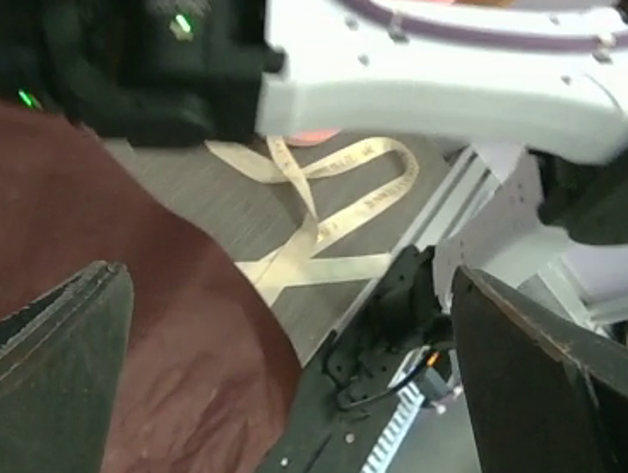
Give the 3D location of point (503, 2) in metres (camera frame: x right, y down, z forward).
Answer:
(0.160, -0.198, 0.557)

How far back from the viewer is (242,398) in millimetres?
575

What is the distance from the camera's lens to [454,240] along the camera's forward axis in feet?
1.83

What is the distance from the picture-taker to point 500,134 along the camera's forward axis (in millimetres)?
325

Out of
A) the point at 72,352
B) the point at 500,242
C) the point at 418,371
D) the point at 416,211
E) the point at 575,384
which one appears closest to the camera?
the point at 575,384

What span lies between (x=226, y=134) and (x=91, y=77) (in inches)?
2.61

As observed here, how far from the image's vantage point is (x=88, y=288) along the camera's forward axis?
0.408ft

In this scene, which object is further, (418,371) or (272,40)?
(418,371)

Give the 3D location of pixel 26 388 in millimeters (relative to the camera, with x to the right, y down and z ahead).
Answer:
(-40, 21, 93)

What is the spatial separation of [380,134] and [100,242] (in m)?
0.38

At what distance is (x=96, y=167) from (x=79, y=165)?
15mm

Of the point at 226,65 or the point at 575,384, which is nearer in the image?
the point at 575,384

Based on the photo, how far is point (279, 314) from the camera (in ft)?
2.13

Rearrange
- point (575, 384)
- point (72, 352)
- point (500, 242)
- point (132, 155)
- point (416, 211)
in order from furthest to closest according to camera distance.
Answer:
point (416, 211) → point (132, 155) → point (500, 242) → point (72, 352) → point (575, 384)

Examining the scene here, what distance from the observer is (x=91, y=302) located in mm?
121

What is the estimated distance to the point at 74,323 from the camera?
0.366ft

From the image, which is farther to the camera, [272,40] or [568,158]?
[568,158]

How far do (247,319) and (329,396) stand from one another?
0.12m

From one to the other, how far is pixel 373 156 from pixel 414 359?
0.24m

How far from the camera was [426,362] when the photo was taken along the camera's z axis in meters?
0.73

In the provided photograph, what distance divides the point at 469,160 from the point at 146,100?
68.8 centimetres

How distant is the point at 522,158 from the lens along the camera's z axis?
437mm

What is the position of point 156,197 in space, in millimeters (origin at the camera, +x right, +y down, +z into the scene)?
(-143, -36, 609)
